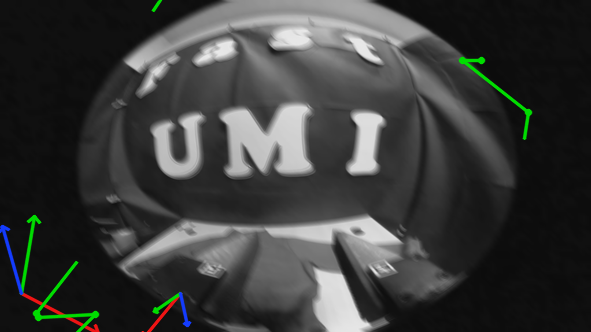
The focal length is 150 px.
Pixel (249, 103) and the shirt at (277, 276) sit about 670mm from each other.
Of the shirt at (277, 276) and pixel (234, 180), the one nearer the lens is the shirt at (277, 276).
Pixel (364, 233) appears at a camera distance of 527mm.
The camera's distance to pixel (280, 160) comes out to 549mm.
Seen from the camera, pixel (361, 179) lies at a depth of 613mm.
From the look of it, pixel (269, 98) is 494mm from the camera.
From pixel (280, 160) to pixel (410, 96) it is 821mm.
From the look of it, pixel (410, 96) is 545mm from the camera.
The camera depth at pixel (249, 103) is 490mm.
